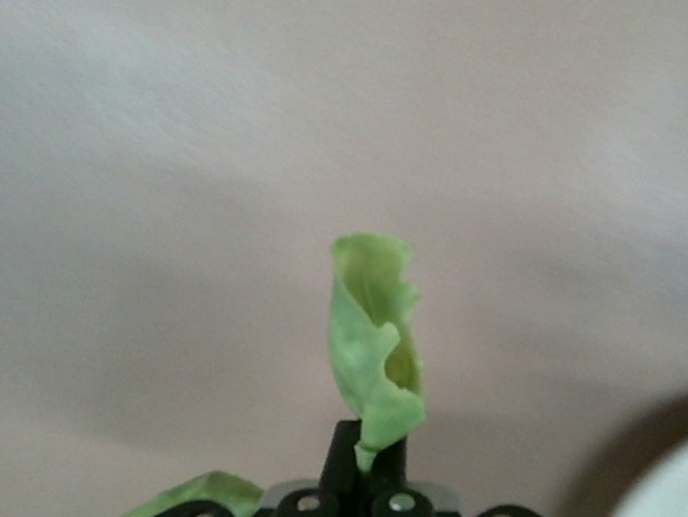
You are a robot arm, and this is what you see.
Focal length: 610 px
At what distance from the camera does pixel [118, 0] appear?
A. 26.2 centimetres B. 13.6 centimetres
A
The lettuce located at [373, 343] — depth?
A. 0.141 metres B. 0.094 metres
A
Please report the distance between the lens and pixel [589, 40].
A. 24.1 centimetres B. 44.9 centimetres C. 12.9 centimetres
A
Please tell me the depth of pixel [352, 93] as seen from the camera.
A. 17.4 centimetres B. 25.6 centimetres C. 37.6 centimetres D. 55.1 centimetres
B
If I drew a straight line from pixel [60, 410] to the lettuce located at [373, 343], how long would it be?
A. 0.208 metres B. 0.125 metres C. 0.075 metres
A
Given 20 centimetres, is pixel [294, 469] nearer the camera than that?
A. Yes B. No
B
